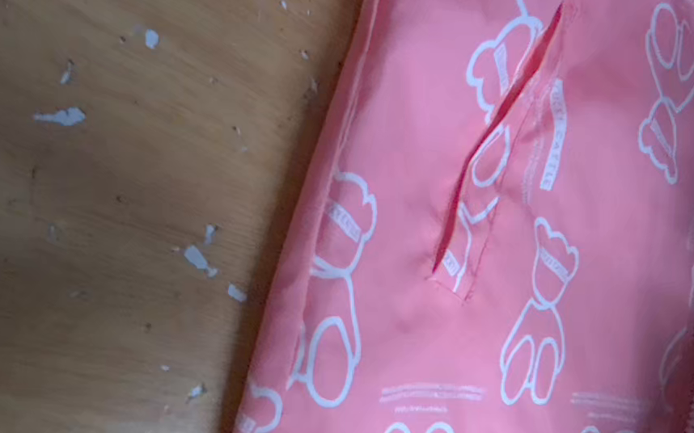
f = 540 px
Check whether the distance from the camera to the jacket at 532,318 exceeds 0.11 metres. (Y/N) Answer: Y.
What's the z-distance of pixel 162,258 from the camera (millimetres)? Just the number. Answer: 149
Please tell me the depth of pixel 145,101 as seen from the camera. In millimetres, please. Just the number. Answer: 151
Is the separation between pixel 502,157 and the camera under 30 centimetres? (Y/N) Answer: Y.
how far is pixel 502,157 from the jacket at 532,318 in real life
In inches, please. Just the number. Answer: 2.3
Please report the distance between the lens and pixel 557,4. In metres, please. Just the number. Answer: 0.208
